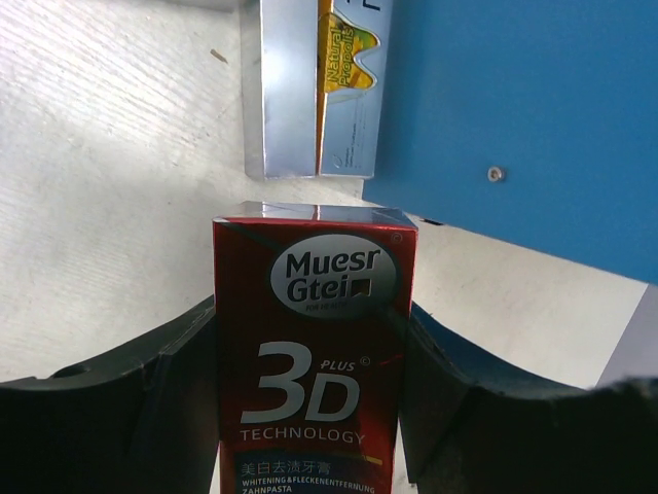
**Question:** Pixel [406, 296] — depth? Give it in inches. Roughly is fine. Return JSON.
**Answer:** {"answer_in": 5}

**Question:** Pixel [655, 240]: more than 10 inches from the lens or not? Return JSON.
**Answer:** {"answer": false}

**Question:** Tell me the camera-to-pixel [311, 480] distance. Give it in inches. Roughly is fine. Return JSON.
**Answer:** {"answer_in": 5}

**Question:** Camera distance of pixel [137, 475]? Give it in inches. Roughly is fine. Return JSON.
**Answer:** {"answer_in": 3}

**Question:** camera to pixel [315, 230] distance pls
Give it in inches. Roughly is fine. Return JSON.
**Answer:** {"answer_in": 4}

